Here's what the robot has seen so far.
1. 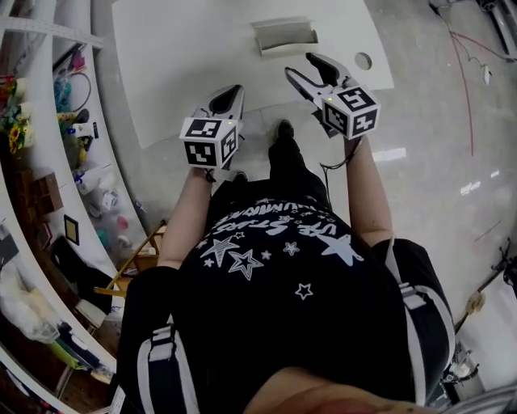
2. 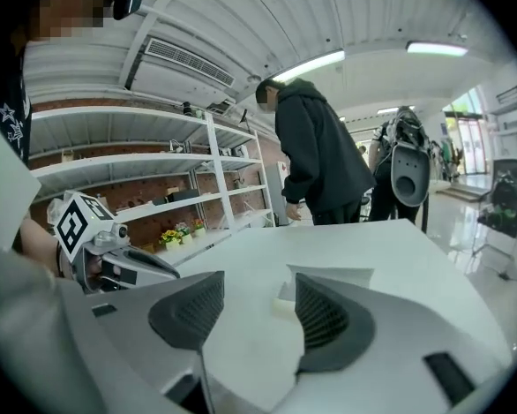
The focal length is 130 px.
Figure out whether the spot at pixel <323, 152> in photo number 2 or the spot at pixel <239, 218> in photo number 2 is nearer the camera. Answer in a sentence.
Out of the spot at pixel <239, 218> in photo number 2 and the spot at pixel <323, 152> in photo number 2, closest to the camera is the spot at pixel <323, 152> in photo number 2.
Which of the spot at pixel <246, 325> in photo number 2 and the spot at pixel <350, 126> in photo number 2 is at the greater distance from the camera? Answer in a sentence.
Of the pair the spot at pixel <246, 325> in photo number 2 and the spot at pixel <350, 126> in photo number 2, the one farther out is the spot at pixel <350, 126> in photo number 2.
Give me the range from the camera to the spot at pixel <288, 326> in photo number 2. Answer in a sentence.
The camera is separated from the spot at pixel <288, 326> in photo number 2 by 16.4 centimeters.
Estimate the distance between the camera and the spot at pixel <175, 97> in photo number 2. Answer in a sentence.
The spot at pixel <175, 97> in photo number 2 is at a depth of 141.5 centimeters.
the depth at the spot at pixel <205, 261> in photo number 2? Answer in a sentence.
Looking through the camera, the spot at pixel <205, 261> in photo number 2 is about 45.4 centimeters away.
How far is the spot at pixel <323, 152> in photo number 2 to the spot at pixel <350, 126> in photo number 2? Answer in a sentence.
The actual distance between the spot at pixel <323, 152> in photo number 2 and the spot at pixel <350, 126> in photo number 2 is close to 529.0 centimeters.
